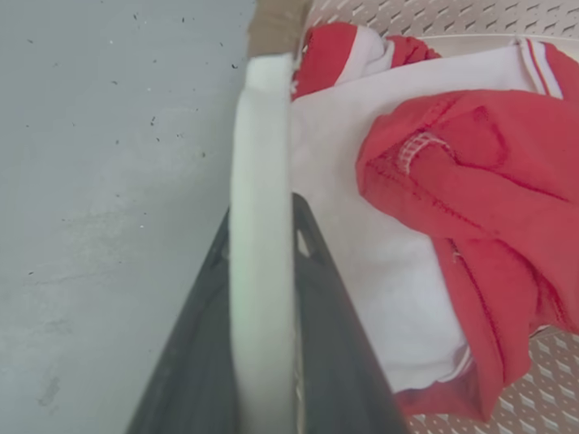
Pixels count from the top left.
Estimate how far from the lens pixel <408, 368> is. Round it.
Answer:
Approximately 19 centimeters.
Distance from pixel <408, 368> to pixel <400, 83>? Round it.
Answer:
Approximately 13 centimeters.
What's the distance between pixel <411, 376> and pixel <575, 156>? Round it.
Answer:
Approximately 12 centimeters.
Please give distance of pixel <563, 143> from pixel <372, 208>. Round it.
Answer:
Approximately 9 centimeters.
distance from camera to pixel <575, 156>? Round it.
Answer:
Approximately 17 centimeters.
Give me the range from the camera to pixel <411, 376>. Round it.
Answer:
Approximately 19 centimeters.
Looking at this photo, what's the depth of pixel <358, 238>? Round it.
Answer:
Approximately 17 centimeters.
